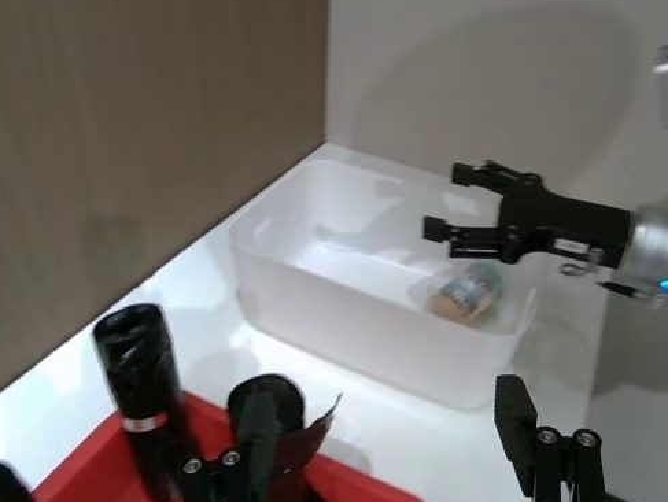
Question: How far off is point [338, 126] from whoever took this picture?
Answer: Approximately 0.91 meters.

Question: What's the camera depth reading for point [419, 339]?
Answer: Approximately 0.47 meters.

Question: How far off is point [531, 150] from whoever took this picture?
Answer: Approximately 0.76 meters.

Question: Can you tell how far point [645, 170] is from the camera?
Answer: Approximately 0.70 meters.

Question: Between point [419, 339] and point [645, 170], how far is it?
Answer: Approximately 0.45 meters.

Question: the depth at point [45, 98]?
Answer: Approximately 0.46 meters.

